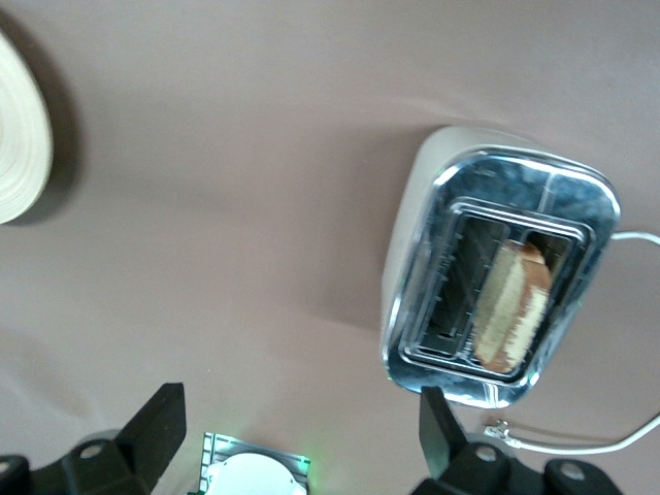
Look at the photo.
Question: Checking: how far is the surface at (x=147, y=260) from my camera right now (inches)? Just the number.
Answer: 23

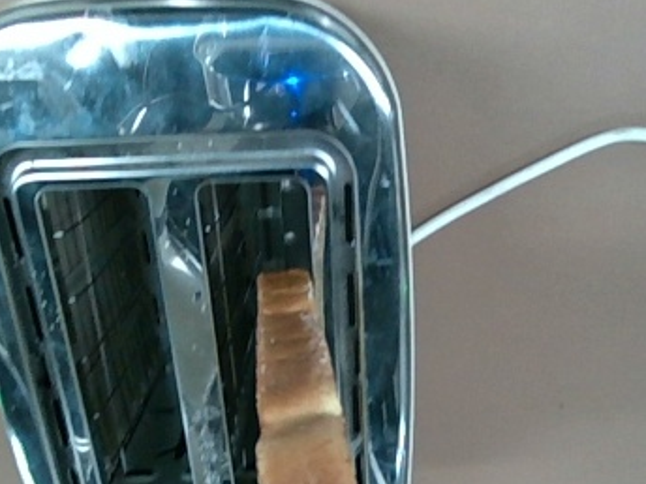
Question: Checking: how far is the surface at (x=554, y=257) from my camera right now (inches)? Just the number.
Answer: 17

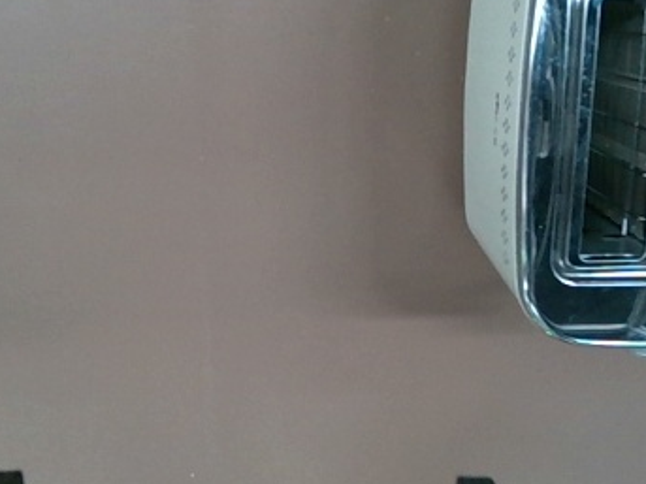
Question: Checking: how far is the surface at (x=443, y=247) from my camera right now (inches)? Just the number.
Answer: 23

